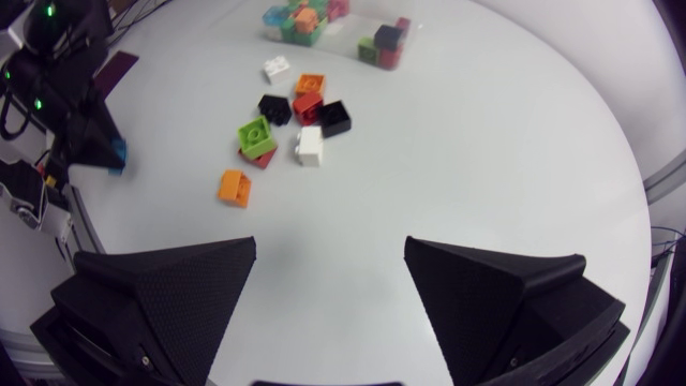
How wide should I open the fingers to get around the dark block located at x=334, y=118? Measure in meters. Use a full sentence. In reality, the dark block located at x=334, y=118 is 0.031 meters wide.
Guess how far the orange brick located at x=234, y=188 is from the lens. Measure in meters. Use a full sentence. Seen from the camera, the orange brick located at x=234, y=188 lies at a depth of 0.228 meters.
